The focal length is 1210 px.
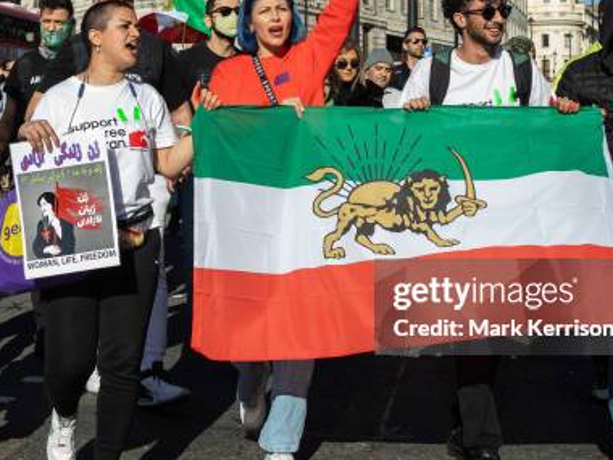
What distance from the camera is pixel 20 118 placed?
6879 mm

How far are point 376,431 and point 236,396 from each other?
1.06 metres

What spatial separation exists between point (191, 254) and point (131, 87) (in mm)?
1564

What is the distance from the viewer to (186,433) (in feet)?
18.6

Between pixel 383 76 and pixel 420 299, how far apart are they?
4.04 m

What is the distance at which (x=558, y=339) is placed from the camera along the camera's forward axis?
15.5 ft

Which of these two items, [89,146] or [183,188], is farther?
[183,188]

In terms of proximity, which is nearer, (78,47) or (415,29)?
(78,47)

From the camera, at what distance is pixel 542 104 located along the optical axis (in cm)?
504

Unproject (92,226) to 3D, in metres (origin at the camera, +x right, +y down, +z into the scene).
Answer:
(-0.78, -0.01, 4.37)

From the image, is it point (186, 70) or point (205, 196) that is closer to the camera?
point (205, 196)

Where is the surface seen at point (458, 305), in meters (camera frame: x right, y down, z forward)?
(0.60, 0.30, 4.74)

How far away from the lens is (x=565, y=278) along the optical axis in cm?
477

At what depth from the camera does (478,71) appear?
16.3 ft

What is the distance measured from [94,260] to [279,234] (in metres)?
0.84

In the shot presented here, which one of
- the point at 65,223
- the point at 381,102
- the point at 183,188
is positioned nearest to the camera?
the point at 65,223

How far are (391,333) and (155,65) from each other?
186cm

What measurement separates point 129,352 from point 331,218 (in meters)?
0.97

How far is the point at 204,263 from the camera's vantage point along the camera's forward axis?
4.89 m

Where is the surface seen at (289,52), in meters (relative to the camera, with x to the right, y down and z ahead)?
(-0.07, -0.77, 5.20)

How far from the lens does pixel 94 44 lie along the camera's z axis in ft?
15.1

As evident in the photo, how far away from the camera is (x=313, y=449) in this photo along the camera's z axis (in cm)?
535

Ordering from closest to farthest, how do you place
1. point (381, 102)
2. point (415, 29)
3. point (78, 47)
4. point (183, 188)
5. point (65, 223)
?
1. point (65, 223)
2. point (78, 47)
3. point (183, 188)
4. point (381, 102)
5. point (415, 29)
